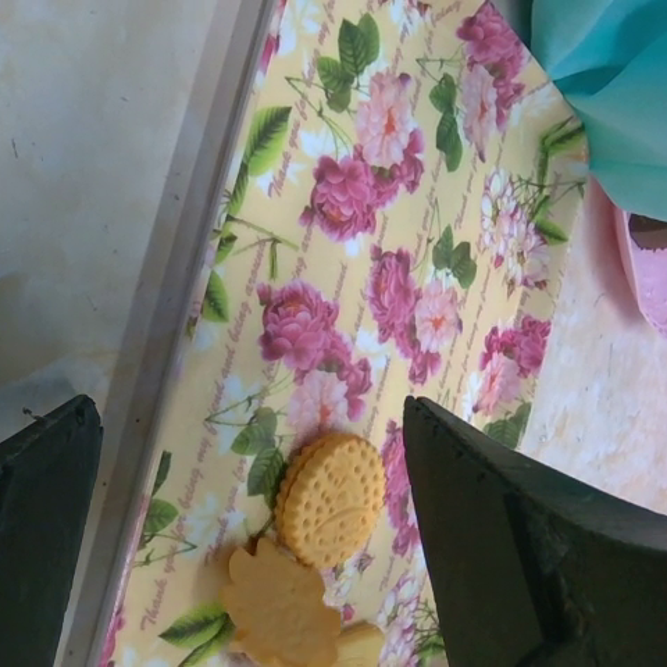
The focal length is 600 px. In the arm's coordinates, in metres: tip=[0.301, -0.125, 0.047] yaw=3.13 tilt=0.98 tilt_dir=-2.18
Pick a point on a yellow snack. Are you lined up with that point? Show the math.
Yellow snack: at (271, 596)
Spot straight below the gripper: (180, 391)
Error right in the picture ≈ 0.027 m
Error up in the picture ≈ -0.069 m
Picture right, in the arm's axes = (cos(yaw), sin(yaw)) = (cos(3.13), sin(3.13)) = (-1.000, 0.012)
Picture up, in the arm's axes = (-sin(yaw), cos(yaw)) = (-0.012, -1.000)
Move = error right · picture right + error up · picture up = 0.027 · (-1.000, 0.012) + (-0.069) · (-0.012, -1.000) = (-0.026, 0.069) m
New position = tip + move = (0.301, -0.125) + (-0.026, 0.069) = (0.275, -0.056) m
Length of the move = √((-0.026)² + 0.069²) = 0.074 m
Lined up (within 0.02 m)? 0.074 ≥ 0.02, so no
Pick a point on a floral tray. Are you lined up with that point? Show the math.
Floral tray: at (402, 204)
Spot straight below the gripper: (180, 391)
Error right in the picture ≈ 0.097 m
Error up in the picture ≈ 0.059 m
Picture right, in the arm's axes = (cos(yaw), sin(yaw)) = (cos(3.13), sin(3.13)) = (-1.000, 0.012)
Picture up, in the arm's axes = (-sin(yaw), cos(yaw)) = (-0.012, -1.000)
Move = error right · picture right + error up · picture up = 0.097 · (-1.000, 0.012) + 0.059 · (-0.012, -1.000) = (-0.098, -0.058) m
New position = tip + move = (0.301, -0.125) + (-0.098, -0.058) = (0.203, -0.183) m
Length of the move = √((-0.098)² + (-0.058)²) = 0.114 m
Lined up (within 0.02 m)? 0.114 ≥ 0.02, so no
